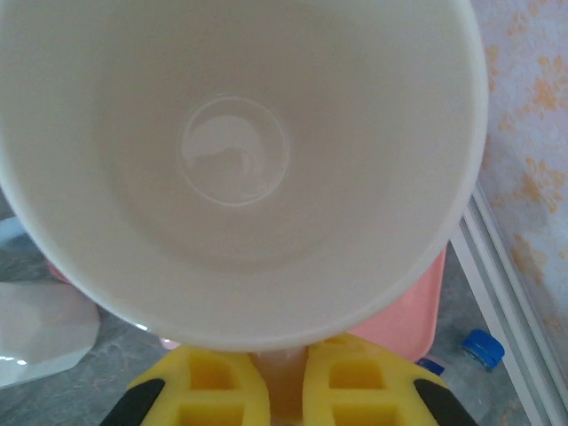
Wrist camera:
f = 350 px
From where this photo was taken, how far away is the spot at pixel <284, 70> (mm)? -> 103 mm.
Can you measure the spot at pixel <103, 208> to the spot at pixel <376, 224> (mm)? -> Estimated: 59 mm.
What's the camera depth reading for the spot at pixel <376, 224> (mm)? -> The depth is 78 mm.
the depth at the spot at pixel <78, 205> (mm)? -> I'd estimate 65 mm.
